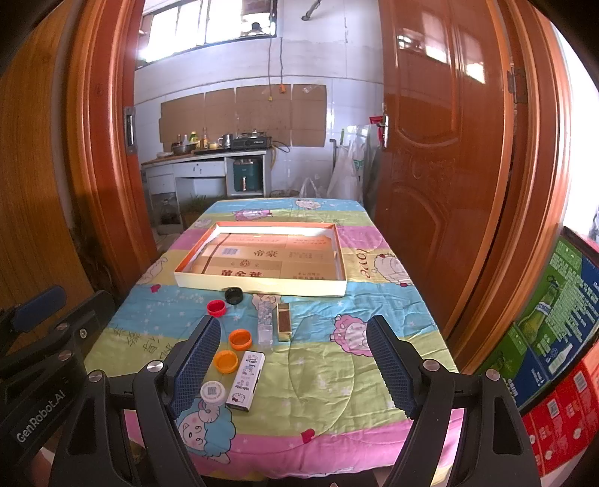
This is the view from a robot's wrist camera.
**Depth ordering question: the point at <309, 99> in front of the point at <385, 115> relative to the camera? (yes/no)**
No.

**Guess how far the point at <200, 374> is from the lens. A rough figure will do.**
8 centimetres.

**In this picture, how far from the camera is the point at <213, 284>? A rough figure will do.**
37 centimetres.

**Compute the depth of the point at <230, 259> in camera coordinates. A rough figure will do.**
45 centimetres.

